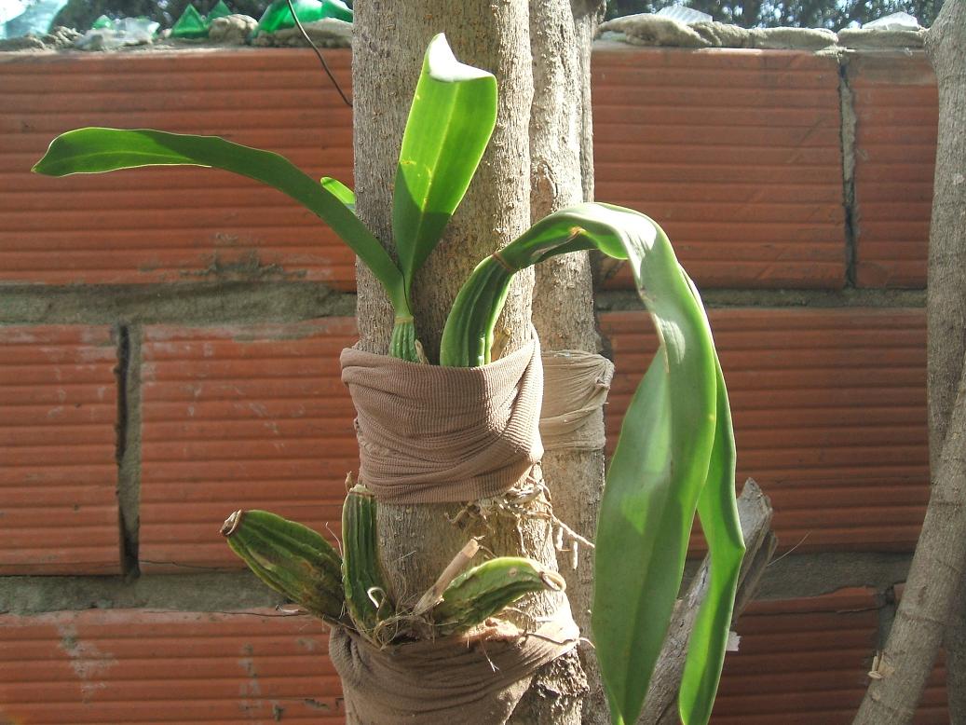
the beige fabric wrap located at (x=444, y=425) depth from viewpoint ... 33.7 inches
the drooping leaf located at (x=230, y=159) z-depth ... 33.9 inches
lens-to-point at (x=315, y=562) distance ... 35.2 inches
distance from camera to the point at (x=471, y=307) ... 33.4 inches
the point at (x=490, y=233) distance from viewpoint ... 35.3 inches
